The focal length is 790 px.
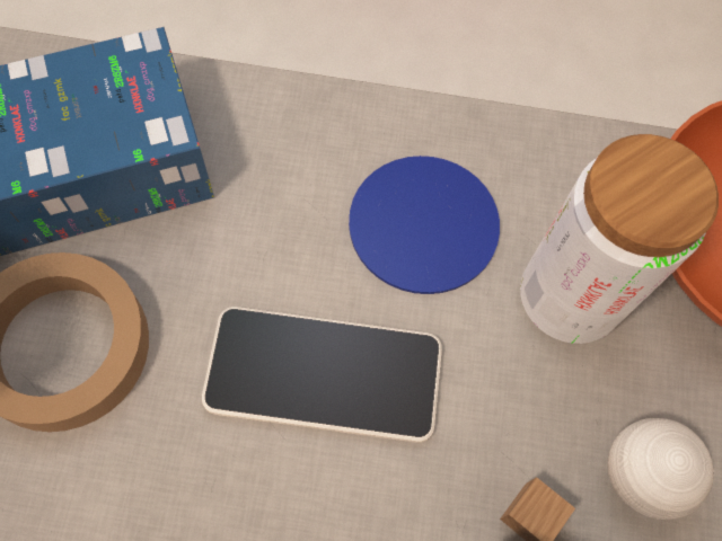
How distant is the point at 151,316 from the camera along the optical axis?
507 millimetres

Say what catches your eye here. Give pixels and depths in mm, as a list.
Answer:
- block [537,512]: 442 mm
- coaster [424,224]: 534 mm
- jar [618,237]: 377 mm

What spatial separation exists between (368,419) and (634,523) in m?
0.169

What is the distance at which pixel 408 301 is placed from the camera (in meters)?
0.516

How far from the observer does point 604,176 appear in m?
0.384

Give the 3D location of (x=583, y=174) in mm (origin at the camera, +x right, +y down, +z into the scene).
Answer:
(115, -50, 406)

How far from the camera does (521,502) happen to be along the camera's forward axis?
444mm

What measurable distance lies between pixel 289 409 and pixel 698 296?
0.835ft

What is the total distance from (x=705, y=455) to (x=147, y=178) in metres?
0.365

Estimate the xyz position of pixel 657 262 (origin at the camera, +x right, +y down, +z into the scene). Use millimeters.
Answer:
(145, -4, 387)

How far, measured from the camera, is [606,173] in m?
0.385

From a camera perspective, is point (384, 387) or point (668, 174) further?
point (384, 387)

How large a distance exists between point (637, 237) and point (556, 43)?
144.0cm

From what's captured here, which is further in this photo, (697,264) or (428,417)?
(697,264)

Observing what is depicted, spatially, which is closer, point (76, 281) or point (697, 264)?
point (76, 281)

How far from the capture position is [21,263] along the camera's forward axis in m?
0.492

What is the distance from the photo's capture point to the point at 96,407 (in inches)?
18.23

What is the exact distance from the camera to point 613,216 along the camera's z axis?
0.376m
